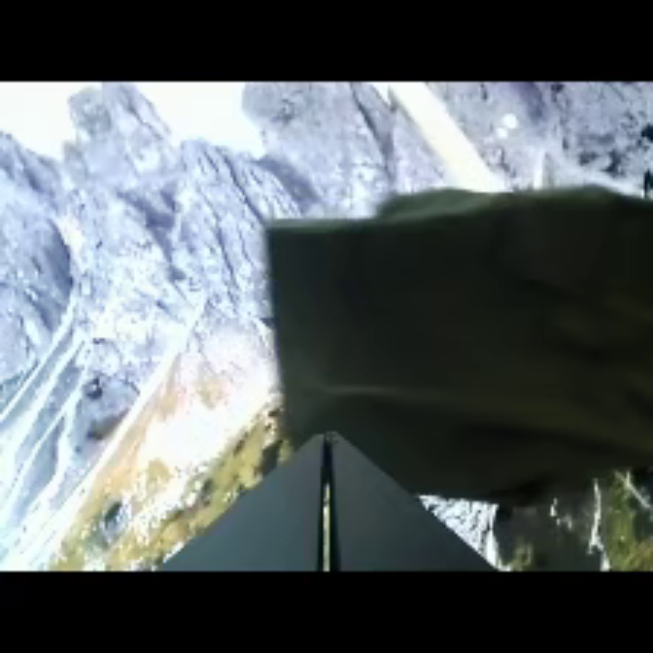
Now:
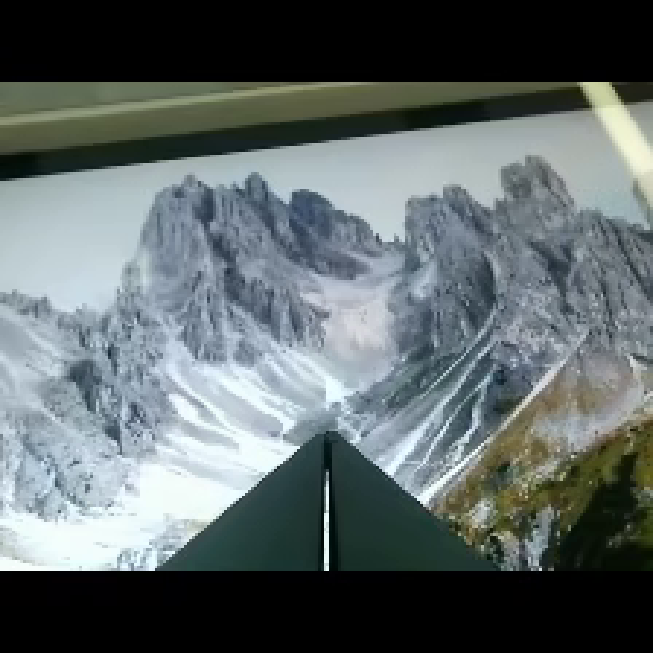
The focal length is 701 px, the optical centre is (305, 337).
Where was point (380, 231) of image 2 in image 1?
out of view
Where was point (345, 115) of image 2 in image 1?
out of view
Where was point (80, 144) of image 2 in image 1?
out of view
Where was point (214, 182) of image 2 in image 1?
out of view
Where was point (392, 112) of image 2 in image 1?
out of view
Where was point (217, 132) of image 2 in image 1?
out of view
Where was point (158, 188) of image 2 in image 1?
out of view
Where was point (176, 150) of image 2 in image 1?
out of view
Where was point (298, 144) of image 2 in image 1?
out of view
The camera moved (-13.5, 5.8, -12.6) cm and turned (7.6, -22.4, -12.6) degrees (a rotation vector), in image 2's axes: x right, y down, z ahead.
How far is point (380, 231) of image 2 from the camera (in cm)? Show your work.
In image 1: out of view, so can't triangulate
Depth: about 82.3 cm
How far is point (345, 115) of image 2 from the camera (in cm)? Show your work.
In image 1: out of view, so can't triangulate
Depth: about 94.1 cm
